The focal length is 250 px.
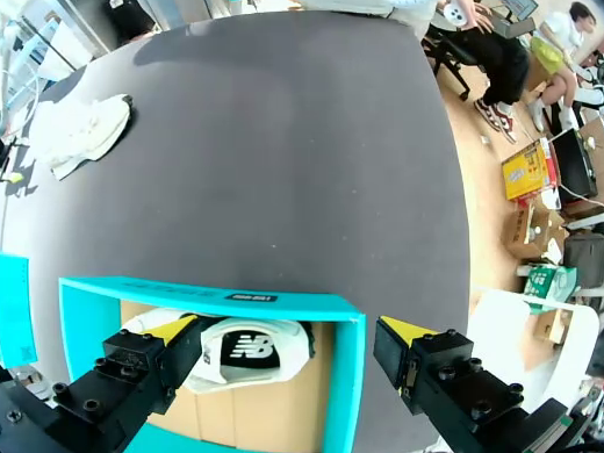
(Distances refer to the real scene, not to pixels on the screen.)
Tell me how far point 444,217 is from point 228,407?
0.46 m

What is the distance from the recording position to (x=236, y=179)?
36.3 centimetres

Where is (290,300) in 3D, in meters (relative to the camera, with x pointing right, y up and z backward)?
(-0.012, -0.083, -0.267)

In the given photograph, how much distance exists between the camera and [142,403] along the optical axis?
0.05 meters

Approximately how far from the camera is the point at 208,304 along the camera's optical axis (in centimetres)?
20.1

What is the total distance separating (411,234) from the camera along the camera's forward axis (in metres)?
0.35

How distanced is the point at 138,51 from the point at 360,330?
0.78 m

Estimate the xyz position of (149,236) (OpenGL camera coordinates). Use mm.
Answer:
(-250, -16, -348)

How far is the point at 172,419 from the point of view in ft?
0.94

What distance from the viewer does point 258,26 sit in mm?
427

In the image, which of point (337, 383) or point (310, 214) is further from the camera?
point (310, 214)

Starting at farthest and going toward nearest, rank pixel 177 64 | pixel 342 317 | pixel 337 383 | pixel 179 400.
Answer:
pixel 177 64 → pixel 179 400 → pixel 337 383 → pixel 342 317

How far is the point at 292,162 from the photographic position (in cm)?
36.9

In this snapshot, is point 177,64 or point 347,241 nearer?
point 347,241

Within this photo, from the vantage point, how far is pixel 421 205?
1.183ft

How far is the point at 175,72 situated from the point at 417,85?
509 millimetres

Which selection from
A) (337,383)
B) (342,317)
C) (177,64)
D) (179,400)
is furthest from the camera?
(177,64)

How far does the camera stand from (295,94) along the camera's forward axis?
390 millimetres

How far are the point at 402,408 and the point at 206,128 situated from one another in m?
0.59

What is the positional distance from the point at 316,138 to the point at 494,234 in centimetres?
133.9

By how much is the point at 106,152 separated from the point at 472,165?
1.65 meters

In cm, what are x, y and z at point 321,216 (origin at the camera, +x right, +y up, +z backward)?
(2.8, 1.4, -35.5)
